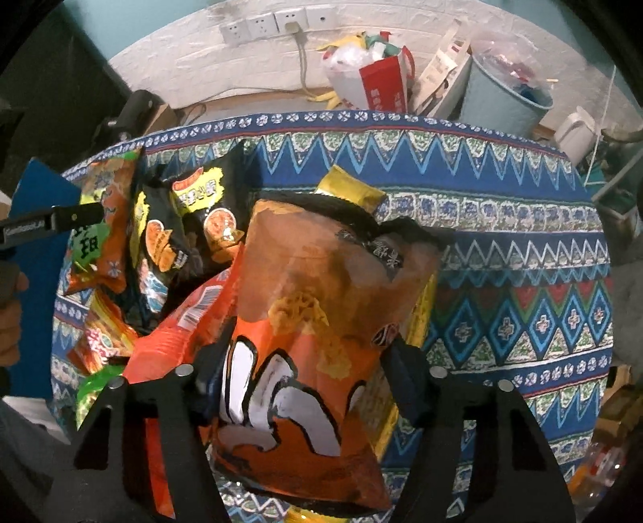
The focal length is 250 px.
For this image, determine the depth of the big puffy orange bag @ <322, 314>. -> 75 millimeters.
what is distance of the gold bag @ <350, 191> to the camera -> 150 millimeters.
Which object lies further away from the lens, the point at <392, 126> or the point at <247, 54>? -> The point at <247, 54>.
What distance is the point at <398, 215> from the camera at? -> 168 millimeters.
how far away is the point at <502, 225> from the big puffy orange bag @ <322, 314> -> 169 millimeters.
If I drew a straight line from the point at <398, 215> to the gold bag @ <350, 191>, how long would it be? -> 44 millimeters.
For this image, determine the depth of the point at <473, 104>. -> 433 millimeters.
